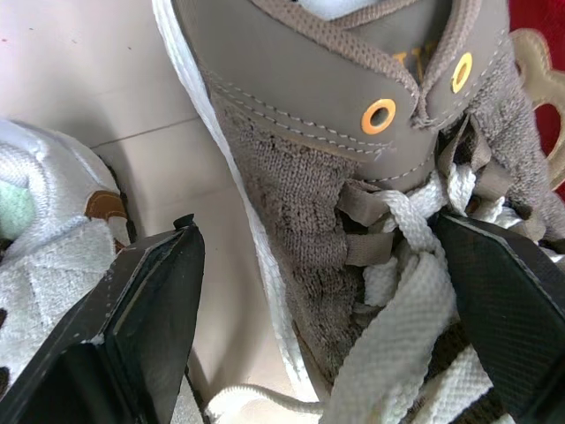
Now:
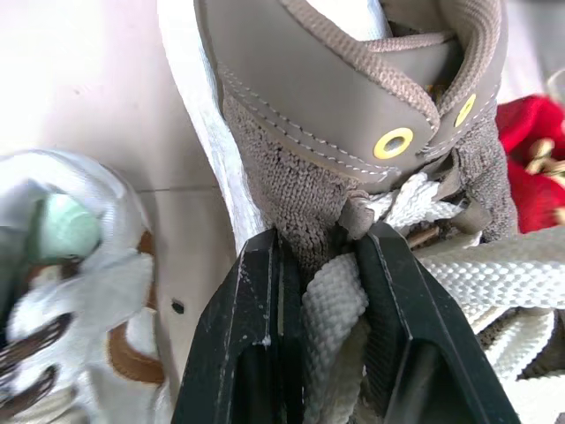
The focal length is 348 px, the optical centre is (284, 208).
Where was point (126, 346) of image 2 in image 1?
hidden
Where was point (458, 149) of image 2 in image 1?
moved
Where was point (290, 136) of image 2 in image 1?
moved
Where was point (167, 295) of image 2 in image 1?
hidden
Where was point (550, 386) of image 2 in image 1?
out of view
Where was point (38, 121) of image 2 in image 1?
out of view
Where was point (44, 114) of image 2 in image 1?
out of view
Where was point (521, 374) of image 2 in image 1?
out of view
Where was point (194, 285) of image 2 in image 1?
hidden
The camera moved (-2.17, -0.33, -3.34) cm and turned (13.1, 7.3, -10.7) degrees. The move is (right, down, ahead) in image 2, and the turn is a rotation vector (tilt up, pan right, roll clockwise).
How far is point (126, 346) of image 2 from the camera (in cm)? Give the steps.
Same point in image 1: hidden, so can't triangulate
Depth ≈ 13.5 cm
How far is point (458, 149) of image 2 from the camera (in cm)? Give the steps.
Same point in image 1: it moved, so can't triangulate
Depth ≈ 9.2 cm
